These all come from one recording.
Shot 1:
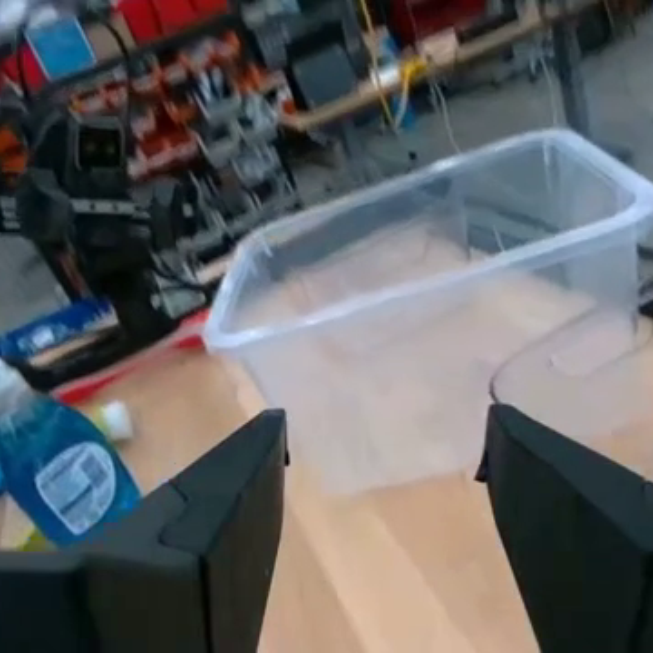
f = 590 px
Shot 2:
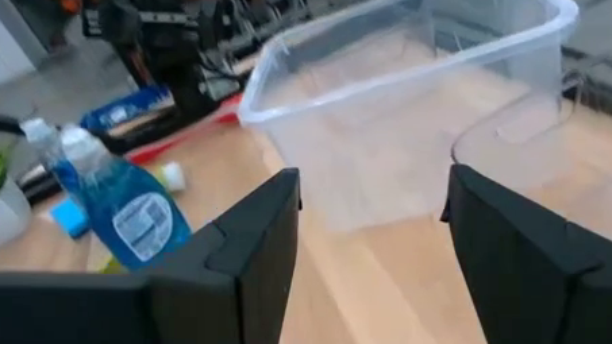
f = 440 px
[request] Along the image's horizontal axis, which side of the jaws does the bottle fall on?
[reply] Left
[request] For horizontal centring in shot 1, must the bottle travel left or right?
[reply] Right
